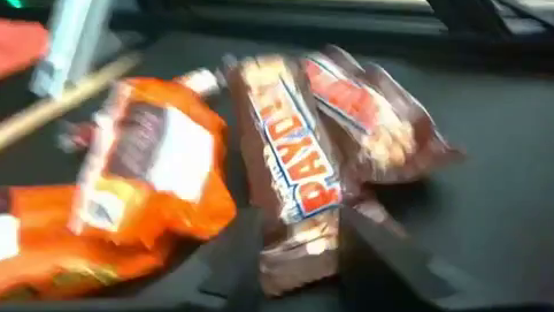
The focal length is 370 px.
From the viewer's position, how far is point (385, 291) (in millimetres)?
72

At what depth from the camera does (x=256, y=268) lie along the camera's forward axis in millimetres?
96

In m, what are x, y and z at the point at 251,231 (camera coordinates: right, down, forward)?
(-0.006, 0.018, 0.090)

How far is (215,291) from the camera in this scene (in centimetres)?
6.2

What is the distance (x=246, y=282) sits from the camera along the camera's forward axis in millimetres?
79

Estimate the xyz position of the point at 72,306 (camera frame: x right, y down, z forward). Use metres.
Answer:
(-0.020, 0.015, 0.035)

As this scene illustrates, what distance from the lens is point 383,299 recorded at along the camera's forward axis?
0.240 ft

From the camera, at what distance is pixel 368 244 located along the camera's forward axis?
81mm

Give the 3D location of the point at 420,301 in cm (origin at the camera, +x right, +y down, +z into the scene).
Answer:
(2.3, 2.4, 6.1)

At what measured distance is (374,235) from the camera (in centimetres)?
8.4

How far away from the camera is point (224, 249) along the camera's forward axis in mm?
77

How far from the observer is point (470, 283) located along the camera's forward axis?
2.59 inches
